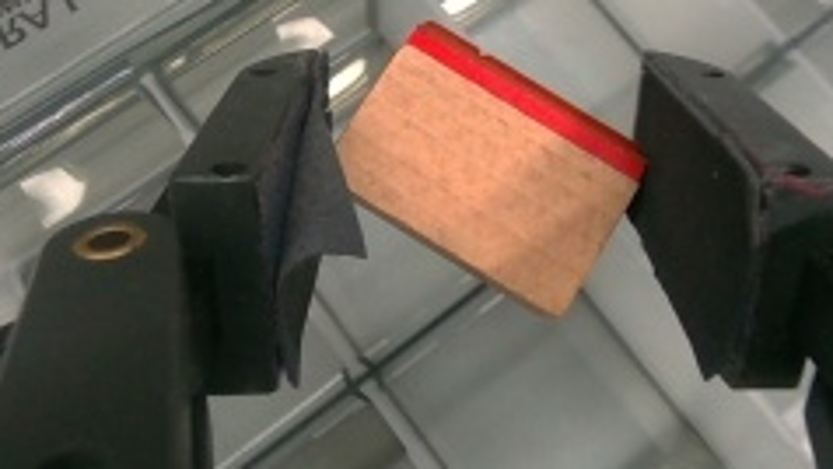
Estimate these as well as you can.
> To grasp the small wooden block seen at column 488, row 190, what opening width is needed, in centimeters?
Maybe 2.2cm.
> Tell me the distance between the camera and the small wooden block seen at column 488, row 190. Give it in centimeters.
About 8.8cm.
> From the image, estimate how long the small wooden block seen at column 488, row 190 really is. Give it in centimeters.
I'd say 3.2cm.
